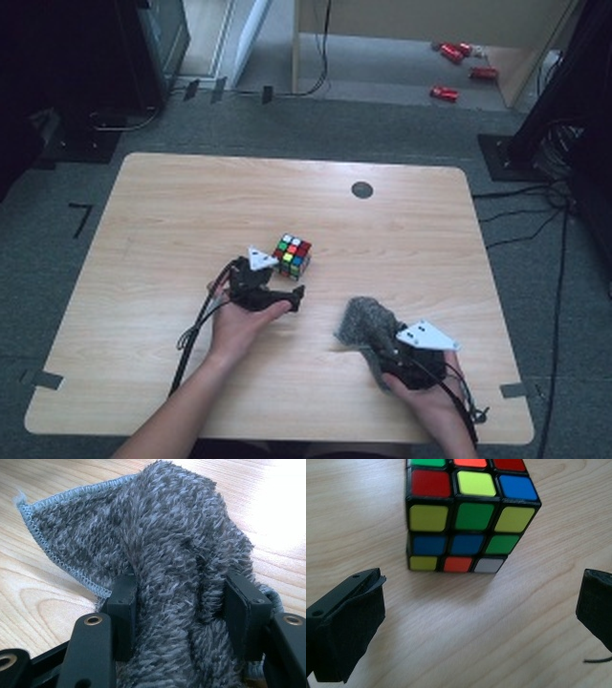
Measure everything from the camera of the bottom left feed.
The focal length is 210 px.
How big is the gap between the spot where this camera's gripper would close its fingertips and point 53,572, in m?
0.080

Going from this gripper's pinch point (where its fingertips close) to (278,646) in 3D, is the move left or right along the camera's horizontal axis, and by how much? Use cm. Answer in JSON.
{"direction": "right", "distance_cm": 2.2}

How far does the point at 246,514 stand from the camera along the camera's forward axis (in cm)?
15.8

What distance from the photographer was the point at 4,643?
4.35 inches

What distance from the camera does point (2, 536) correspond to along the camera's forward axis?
0.154m

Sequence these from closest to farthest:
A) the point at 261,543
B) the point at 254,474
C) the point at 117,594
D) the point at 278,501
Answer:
1. the point at 117,594
2. the point at 261,543
3. the point at 278,501
4. the point at 254,474

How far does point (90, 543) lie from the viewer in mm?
105

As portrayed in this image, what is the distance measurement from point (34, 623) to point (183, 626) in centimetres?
8.6

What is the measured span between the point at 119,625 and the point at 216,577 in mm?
42

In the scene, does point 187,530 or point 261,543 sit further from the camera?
point 261,543

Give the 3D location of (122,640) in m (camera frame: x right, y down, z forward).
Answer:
(-0.010, 0.023, 0.071)

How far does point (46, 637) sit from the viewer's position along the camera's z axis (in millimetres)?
111

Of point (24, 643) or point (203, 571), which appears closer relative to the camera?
point (203, 571)

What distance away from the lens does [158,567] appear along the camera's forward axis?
0.081m

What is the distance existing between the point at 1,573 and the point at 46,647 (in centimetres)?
6.2

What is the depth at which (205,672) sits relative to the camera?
7.8cm

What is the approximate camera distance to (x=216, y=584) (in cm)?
8.4

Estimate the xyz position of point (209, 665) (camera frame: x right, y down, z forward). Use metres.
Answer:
(0.021, 0.035, 0.078)

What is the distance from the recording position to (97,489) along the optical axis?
110mm

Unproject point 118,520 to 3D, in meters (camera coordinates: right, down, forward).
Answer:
(-0.016, -0.025, 0.100)

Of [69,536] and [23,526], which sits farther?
[23,526]

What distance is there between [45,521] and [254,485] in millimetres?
170

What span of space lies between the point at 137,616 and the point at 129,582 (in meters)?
0.014

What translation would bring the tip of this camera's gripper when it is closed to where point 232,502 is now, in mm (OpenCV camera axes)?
(51, -65, 56)

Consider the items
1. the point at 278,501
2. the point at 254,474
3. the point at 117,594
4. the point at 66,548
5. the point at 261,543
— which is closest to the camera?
the point at 117,594

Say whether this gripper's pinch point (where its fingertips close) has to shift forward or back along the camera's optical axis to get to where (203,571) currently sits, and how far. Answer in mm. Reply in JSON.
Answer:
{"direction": "back", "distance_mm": 27}
